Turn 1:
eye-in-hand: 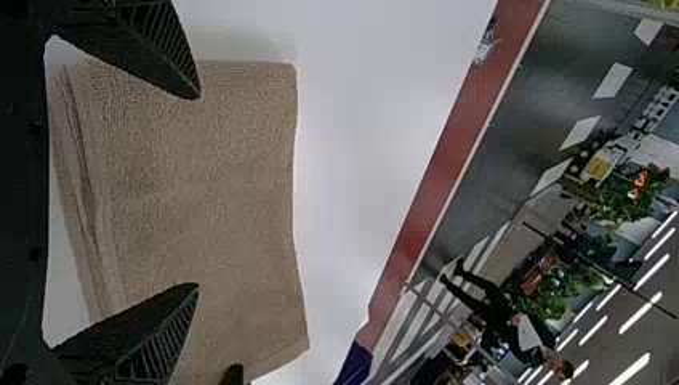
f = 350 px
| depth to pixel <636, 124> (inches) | 335.9 |
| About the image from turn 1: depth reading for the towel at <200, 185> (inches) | 11.4 |
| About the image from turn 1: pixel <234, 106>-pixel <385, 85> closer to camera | pixel <234, 106> |
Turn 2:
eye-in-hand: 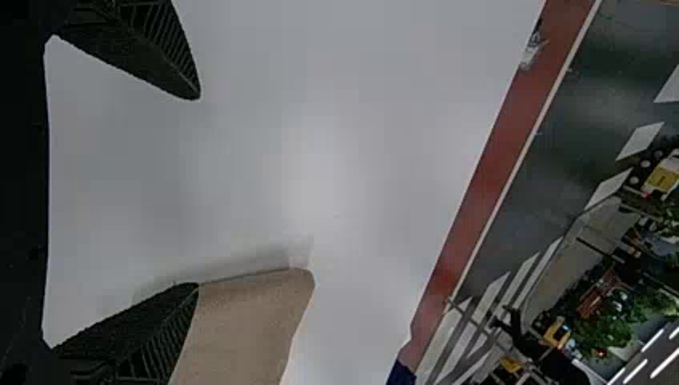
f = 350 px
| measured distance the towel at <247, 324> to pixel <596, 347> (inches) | 416.4 |
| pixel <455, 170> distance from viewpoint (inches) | 20.9 |
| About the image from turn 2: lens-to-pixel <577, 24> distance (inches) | 93.4 |
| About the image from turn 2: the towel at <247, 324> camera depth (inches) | 15.4 |
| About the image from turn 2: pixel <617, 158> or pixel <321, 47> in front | pixel <321, 47> |
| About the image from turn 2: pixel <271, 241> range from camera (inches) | 14.3 |
